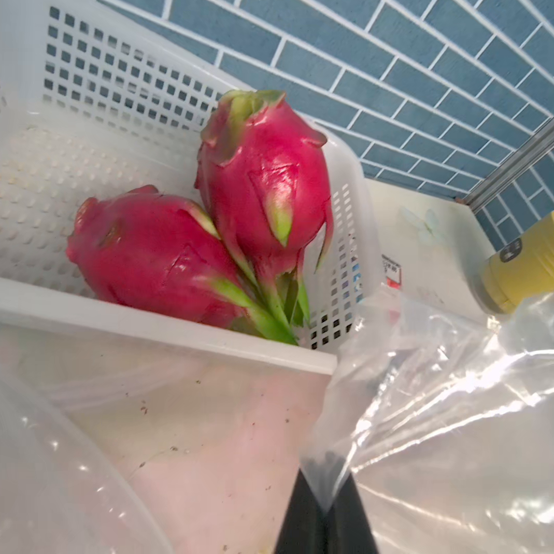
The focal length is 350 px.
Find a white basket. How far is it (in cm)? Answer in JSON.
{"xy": [13, 103], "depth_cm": 29.9}
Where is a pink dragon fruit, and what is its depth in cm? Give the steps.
Position in the image: (262, 181)
Edge pixels: (254, 92), (274, 315)
Span in the image = √((274 − 254)² + (315 − 92)²) = 224 px
True span ≈ 15.3 cm
Depth = focal length × true span / span in the image = 350 × 15.3 / 224 = 23.9 cm
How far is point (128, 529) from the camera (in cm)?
21.2
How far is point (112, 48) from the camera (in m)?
0.307
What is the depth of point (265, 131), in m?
0.218
